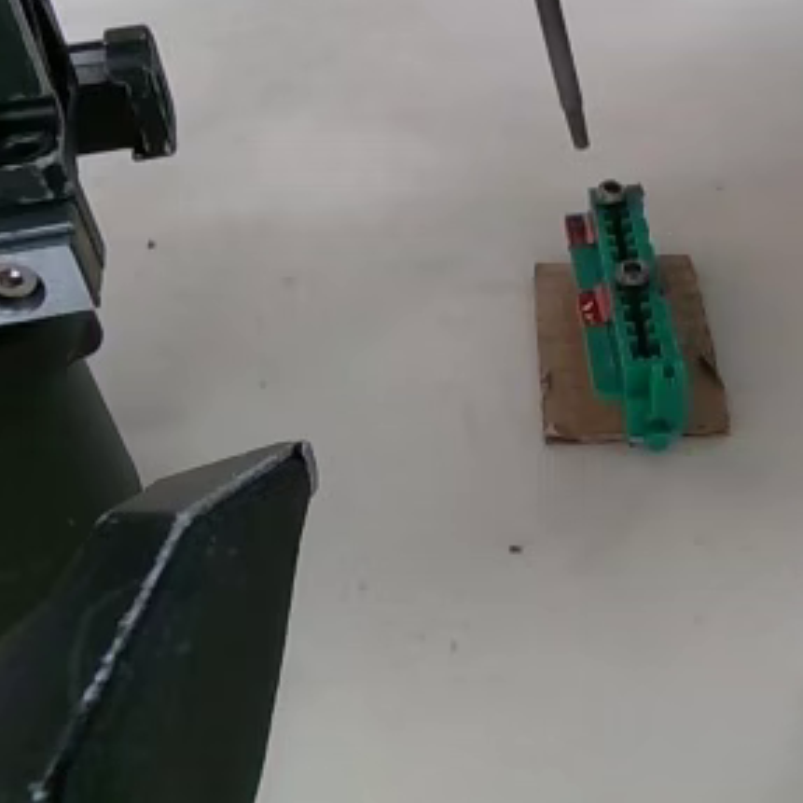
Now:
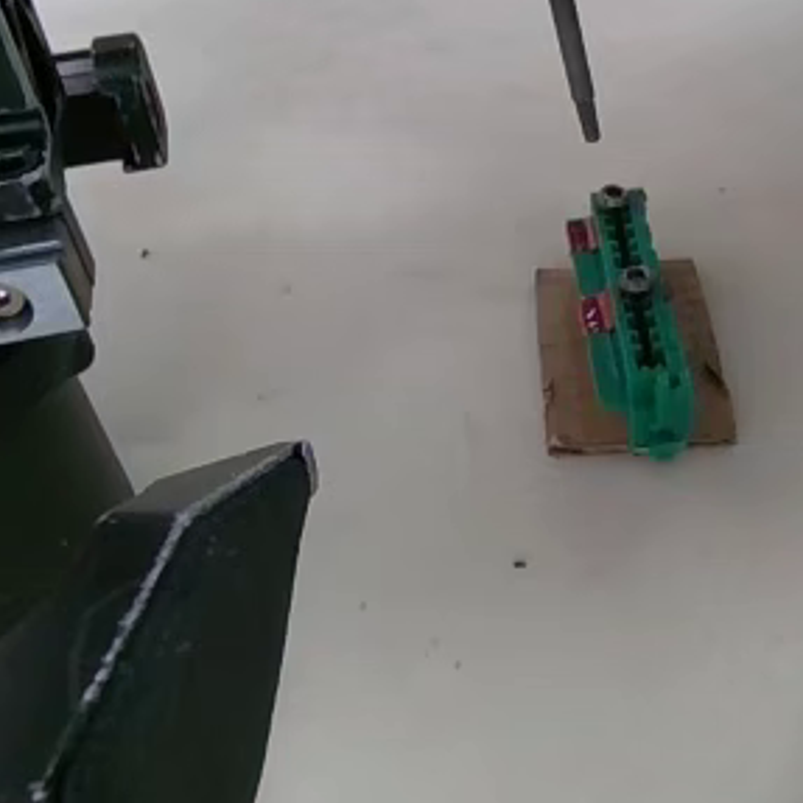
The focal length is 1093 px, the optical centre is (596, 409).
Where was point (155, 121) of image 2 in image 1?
[164, 110]
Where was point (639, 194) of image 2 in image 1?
[636, 190]
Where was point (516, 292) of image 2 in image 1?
[513, 285]
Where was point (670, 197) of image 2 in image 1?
[664, 194]
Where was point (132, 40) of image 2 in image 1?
[143, 32]
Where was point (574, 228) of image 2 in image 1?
[573, 222]
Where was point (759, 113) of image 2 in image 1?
[757, 113]
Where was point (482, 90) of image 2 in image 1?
[484, 89]
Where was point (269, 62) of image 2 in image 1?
[275, 59]
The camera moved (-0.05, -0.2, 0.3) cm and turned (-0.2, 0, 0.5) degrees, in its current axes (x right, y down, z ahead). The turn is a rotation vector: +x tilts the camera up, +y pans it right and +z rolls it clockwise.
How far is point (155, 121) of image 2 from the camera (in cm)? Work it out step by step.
Same point in image 1: (164, 110)
Lens distortion: small
Without the rotation = (164, 110) rotated by (0.2, 0, -0.5) degrees = (161, 110)
Parallax in y = 110 − 121 = -11 px
Pixels from centre = 110 − 409 = -299 px
Depth = (focal length × move down − pixels from centre × move ahead) / parallax = (1093 × (-0.2) − (-299) × 0.3) / (-11) = (-218.6 − (-89.7)) / (-11) = -128.9 / (-11) = 11.7 cm
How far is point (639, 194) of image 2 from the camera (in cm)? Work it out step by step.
Same point in image 1: (636, 190)
Lens distortion: small
Without the rotation = (636, 190) rotated by (0.2, 0, -0.5) degrees = (634, 186)
Parallax in y = 186 − 194 = -8 px, too small to triangulate
Depth ≈ 17.7 cm
